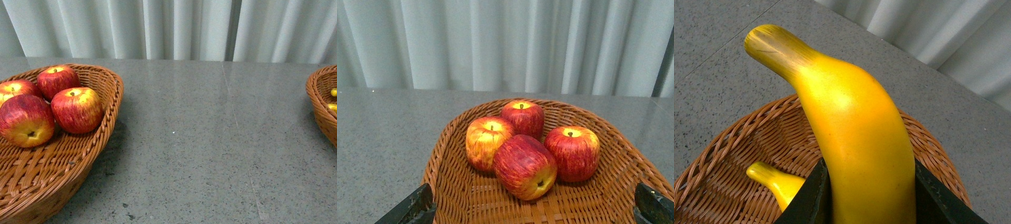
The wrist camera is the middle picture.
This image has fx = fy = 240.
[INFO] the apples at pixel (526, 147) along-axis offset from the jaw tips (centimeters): 14.9
